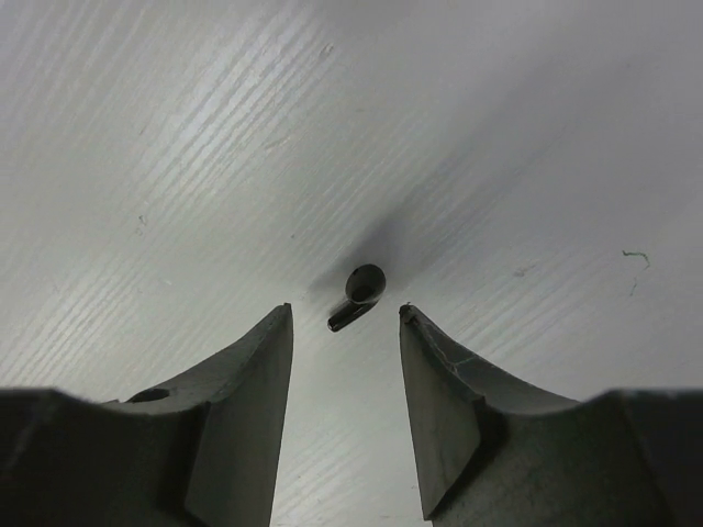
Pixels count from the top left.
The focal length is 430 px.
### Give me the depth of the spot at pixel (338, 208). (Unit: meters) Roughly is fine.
about 0.15 meters

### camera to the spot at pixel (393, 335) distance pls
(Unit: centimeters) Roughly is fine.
about 17 centimeters

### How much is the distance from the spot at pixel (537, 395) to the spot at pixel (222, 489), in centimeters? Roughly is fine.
about 5 centimeters

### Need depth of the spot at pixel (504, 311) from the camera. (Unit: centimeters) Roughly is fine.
about 16 centimeters

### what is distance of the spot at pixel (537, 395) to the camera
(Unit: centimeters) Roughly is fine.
about 7 centimeters

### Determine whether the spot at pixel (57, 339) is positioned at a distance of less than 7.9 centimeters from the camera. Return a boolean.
false

